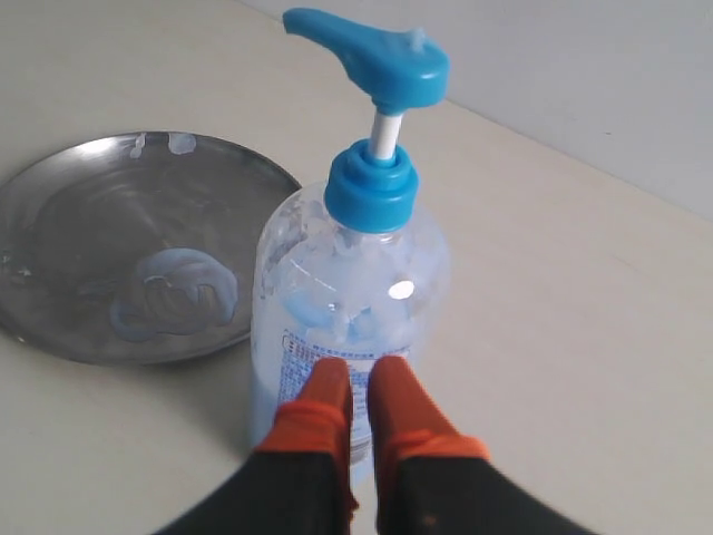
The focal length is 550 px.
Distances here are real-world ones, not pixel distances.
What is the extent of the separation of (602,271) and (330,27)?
1.405 ft

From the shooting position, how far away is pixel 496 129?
66.9 centimetres

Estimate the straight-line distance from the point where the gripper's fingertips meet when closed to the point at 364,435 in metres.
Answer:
0.166

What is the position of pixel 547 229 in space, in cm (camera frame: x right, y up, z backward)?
(19.2, 1.7, -54.9)

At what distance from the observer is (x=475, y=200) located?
22.23 inches

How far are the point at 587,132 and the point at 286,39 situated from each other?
403mm

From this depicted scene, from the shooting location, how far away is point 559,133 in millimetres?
640

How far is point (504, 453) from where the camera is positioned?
37.1cm

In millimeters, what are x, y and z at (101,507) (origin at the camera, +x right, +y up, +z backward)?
(-141, -146, -310)

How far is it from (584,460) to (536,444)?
0.108 feet

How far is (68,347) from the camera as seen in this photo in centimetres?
36.9

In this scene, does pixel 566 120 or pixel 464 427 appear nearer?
pixel 464 427

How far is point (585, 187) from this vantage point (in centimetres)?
61.0

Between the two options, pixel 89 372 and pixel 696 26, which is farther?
pixel 696 26

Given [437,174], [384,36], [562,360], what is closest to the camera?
[384,36]

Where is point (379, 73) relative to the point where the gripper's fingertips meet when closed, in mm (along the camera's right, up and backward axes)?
(6, 87, -50)

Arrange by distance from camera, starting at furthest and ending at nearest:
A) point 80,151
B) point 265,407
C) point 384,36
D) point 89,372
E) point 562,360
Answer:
point 80,151
point 562,360
point 89,372
point 265,407
point 384,36

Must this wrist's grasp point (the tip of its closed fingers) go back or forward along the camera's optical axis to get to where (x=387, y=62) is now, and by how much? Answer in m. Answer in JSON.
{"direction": "forward", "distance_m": 0.049}

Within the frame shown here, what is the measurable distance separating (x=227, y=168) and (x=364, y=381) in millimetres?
343

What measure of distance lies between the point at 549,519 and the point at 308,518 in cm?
2.7

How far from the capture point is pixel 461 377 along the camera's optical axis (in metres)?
0.408

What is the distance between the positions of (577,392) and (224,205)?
1.079 ft

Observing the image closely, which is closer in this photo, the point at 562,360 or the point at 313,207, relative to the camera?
the point at 313,207

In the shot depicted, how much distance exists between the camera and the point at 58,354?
1.175 feet

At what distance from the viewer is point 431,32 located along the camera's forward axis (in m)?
0.662

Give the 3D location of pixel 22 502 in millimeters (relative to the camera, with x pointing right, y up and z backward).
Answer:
(-183, -141, -305)

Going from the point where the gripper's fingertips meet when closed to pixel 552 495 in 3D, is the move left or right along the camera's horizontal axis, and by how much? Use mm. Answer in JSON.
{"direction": "right", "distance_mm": 125}
